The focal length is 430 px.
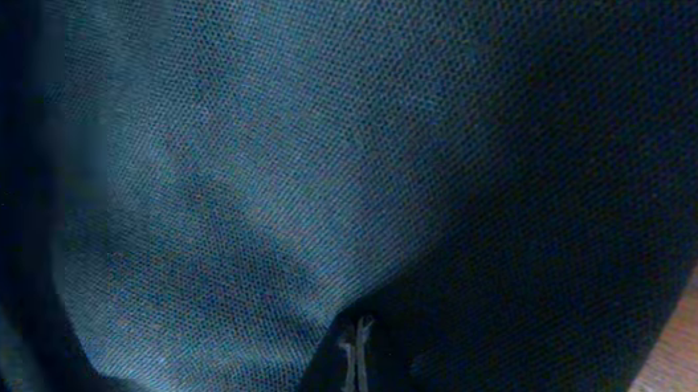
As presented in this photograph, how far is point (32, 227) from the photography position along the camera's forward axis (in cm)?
13.4

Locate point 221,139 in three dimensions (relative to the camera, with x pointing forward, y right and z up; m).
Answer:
(0.094, -0.028, 0.012)

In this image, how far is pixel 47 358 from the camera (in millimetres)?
145

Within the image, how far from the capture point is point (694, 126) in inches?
2.42

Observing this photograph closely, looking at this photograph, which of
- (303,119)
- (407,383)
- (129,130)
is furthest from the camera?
(129,130)

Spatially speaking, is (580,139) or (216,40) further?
(216,40)

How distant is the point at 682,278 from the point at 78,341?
0.501ft

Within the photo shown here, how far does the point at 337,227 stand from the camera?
0.087m

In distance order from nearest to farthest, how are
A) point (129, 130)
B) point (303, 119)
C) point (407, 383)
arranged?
point (407, 383) < point (303, 119) < point (129, 130)

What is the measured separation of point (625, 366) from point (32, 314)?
0.548ft

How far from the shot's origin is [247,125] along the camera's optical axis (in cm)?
9.1

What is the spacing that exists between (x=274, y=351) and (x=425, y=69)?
72mm

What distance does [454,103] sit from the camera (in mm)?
73

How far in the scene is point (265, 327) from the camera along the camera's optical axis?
10.1cm

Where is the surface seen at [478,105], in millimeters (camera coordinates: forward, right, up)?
(72, 22, 15)

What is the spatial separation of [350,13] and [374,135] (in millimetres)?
22

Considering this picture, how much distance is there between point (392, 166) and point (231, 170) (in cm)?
3.8

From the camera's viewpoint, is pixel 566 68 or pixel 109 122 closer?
pixel 566 68

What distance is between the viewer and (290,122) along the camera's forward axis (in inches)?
3.39

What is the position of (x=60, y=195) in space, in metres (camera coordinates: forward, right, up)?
(0.125, -0.083, 0.000)

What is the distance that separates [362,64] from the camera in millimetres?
77

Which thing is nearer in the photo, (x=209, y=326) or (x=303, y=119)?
(x=303, y=119)

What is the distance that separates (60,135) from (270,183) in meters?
0.071
